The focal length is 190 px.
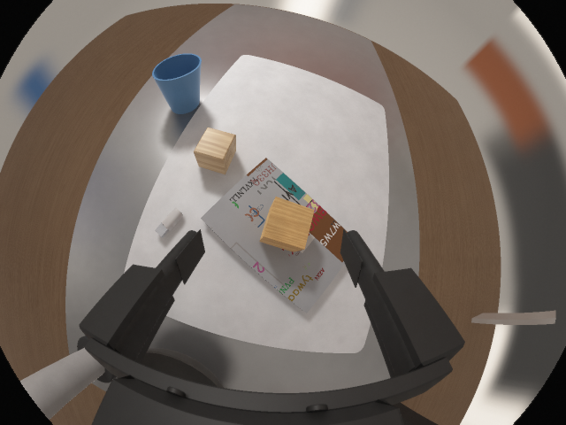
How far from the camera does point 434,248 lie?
4.976ft

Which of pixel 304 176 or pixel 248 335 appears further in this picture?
pixel 304 176

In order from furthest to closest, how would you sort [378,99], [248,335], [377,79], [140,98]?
[377,79] > [378,99] > [140,98] > [248,335]

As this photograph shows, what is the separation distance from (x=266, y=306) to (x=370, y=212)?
0.237 metres

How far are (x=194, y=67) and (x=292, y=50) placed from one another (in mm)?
329

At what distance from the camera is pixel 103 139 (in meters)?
1.115

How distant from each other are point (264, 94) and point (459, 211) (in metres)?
2.733

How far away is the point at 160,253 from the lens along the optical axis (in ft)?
0.786

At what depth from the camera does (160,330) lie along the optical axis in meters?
0.209

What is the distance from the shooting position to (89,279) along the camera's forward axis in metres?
0.195

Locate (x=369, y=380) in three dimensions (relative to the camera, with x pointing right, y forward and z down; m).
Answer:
(0.163, 0.245, 0.316)

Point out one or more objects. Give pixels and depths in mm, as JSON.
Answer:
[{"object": "book", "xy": [269, 260], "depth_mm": 256}, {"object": "block", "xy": [286, 225], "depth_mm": 222}, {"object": "plug", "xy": [169, 222], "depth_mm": 240}, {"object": "cup", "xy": [181, 87], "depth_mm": 236}]

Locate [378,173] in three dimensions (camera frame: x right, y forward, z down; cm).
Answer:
(19.5, 35.8, -7.8)

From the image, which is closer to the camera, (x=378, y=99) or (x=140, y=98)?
(x=140, y=98)

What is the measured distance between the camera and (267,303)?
25.5cm

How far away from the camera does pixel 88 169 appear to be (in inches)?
40.50

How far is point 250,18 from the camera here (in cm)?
47.2

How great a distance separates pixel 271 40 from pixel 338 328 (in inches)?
29.20
